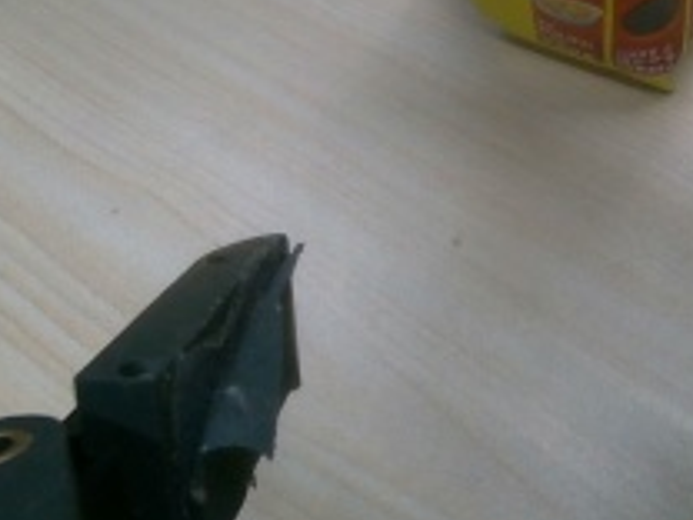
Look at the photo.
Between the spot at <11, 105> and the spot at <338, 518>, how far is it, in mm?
127 millimetres
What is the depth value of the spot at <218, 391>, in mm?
78 millimetres
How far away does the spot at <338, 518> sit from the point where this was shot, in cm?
13.2 centimetres
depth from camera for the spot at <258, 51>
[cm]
18.7 centimetres
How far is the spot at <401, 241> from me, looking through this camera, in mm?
155 millimetres
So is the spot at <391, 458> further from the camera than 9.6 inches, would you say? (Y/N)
N
